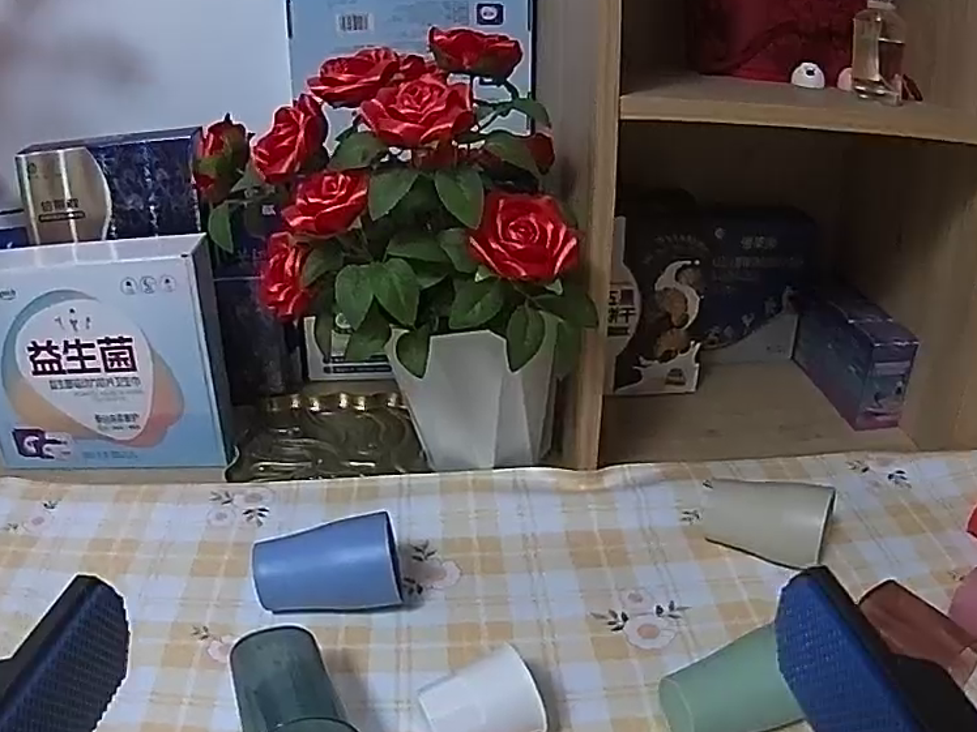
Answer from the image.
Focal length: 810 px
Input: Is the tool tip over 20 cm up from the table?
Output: Yep
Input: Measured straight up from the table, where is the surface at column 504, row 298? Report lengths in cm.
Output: 20 cm
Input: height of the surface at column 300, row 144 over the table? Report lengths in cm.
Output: 32 cm
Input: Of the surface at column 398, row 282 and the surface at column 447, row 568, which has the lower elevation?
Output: The surface at column 447, row 568
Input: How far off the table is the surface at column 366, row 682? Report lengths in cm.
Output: 0 cm
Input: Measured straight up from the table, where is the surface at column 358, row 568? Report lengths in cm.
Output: 5 cm
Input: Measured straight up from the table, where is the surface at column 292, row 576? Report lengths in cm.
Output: 4 cm
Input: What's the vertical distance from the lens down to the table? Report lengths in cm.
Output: 43 cm
